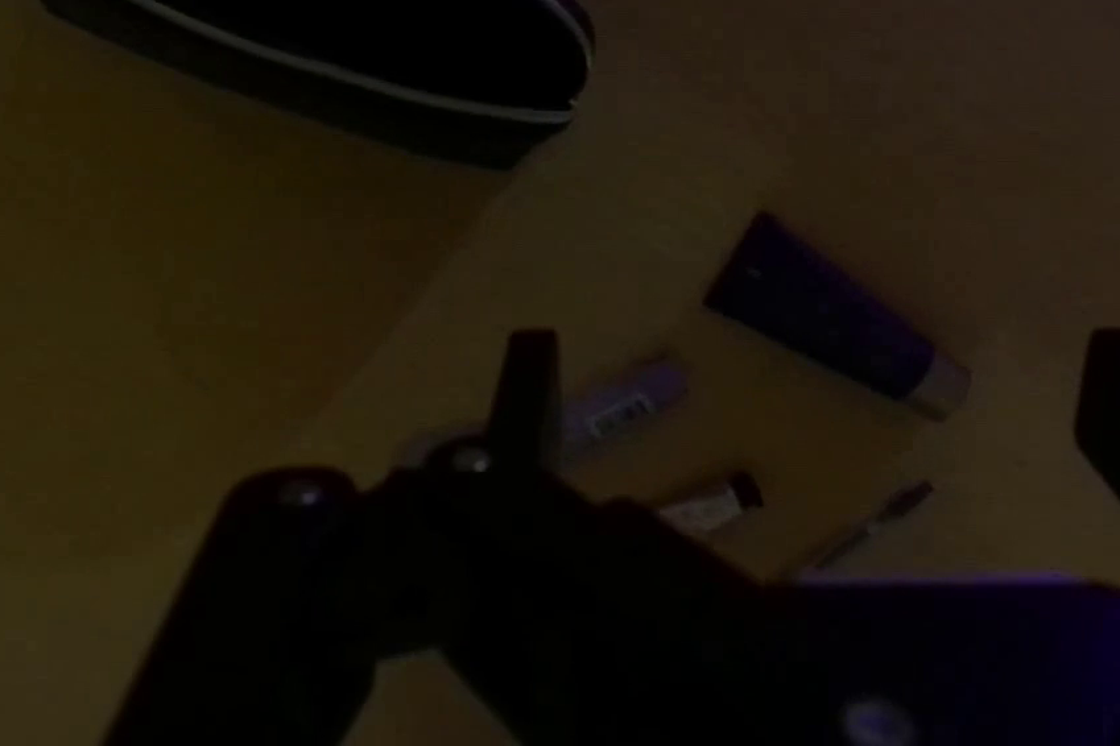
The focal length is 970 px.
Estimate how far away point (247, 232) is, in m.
0.384
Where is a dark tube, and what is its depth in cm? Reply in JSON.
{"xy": [818, 306], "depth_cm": 41.5}
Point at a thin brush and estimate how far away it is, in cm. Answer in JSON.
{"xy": [871, 523], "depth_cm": 45.1}
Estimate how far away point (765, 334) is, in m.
0.420
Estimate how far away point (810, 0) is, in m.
0.394
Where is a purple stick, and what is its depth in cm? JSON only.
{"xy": [623, 410], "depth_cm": 41.1}
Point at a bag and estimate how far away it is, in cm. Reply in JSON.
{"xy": [257, 67], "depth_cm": 26.8}
